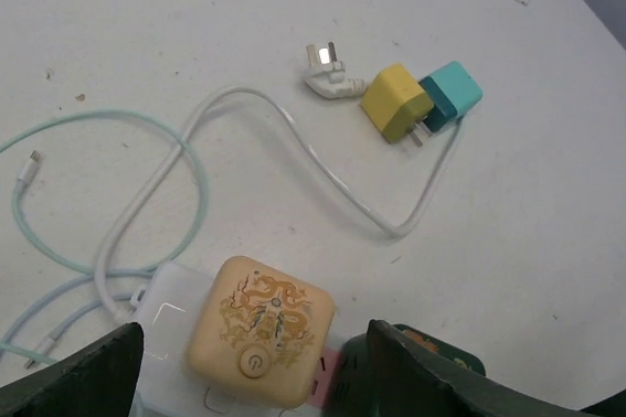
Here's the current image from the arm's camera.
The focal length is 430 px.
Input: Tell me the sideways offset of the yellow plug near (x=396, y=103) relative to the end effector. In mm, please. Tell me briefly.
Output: Roughly 95 mm to the right.
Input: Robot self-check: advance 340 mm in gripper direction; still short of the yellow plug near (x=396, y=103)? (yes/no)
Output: No
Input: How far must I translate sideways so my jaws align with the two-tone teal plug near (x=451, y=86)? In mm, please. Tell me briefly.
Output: 145 mm to the right, roughly.
